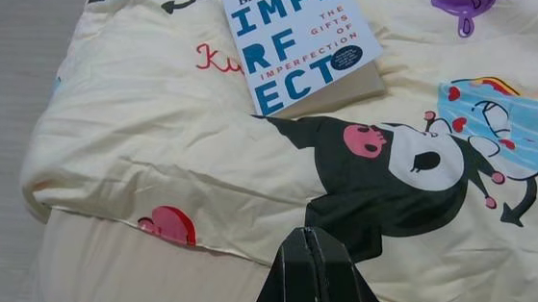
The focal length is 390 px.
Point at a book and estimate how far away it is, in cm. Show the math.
Location: (306, 43)
Endpoints: (241, 59), (364, 20)
Span in the image = √((364 − 241)² + (59 − 20)²) = 129 px
True span ≈ 14.1 cm
Depth = focal length × true span ÷ span in the image = 390 × 14.1 ÷ 129 = 42.6 cm
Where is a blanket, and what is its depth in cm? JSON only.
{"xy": [445, 178], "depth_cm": 32.9}
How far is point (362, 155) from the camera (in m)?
0.347
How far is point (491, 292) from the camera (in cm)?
31.9
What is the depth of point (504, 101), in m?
0.372
